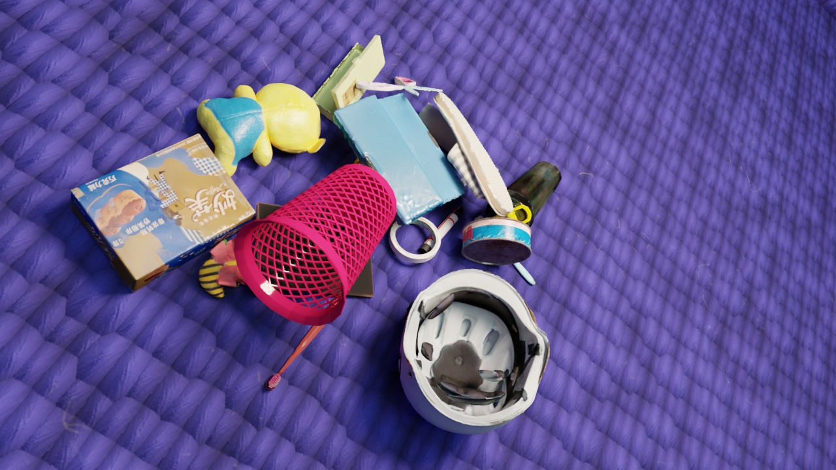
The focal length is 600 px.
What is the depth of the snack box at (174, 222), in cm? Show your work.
Endpoints: (96, 243), (225, 171)
Actual size ≈ 21.9 cm
Apparent size = √((225 − 96)² + (243 − 171)²) = 148 px
Distance = focal length × actual size / apparent size = 600 × 21.9 / 148 = 88.8 cm
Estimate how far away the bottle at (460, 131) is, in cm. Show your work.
Endpoints: (437, 93), (499, 179)
Actual size ≈ 21.5 cm
Apparent size = √((499 − 437)² + (179 − 93)²) = 106 px
Distance = focal length × actual size / apparent size = 600 × 21.5 / 106 = 121.7 cm
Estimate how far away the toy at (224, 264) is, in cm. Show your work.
Endpoints: (212, 248), (223, 297)
Actual size ≈ 7.7 cm
Apparent size = √((223 − 212)² + (297 − 248)²) = 50 px
Distance = focal length × actual size / apparent size = 600 × 7.7 / 50 = 92.4 cm
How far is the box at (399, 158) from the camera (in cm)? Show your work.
Endpoints: (363, 98), (436, 208)
Actual size ≈ 23.2 cm
Apparent size = √((436 − 363)² + (208 − 98)²) = 132 px
Distance = focal length × actual size / apparent size = 600 × 23.2 / 132 = 105.5 cm
